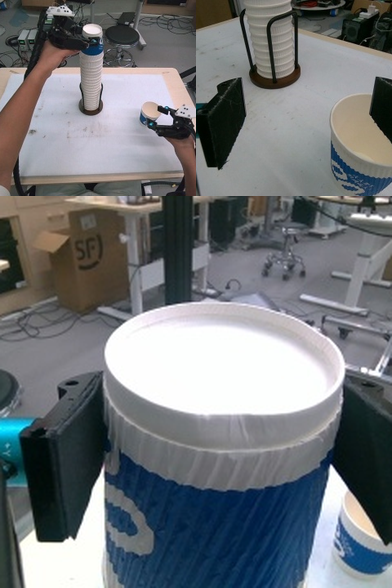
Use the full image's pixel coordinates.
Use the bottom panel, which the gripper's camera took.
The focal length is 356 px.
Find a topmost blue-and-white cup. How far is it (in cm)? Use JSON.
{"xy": [221, 466], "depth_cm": 7.0}
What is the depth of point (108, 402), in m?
0.082
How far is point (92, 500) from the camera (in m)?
0.491
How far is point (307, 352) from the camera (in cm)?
9.3
